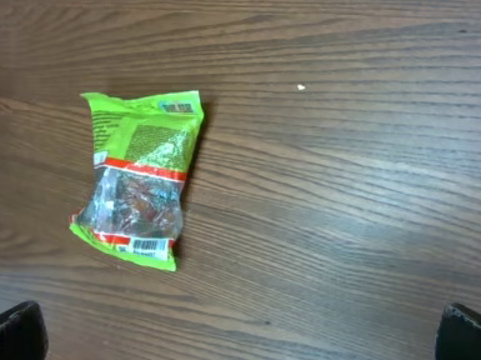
Are my fingertips within 130 millimetres of the green packet near x=146, y=128?
no
Is the white barcode near x=146, y=246 rightward of where the gripper currently is?
no
Please report the distance between the lens and the white barcode near x=146, y=246. Tell me briefly.
It's roughly 400 millimetres from the lens.
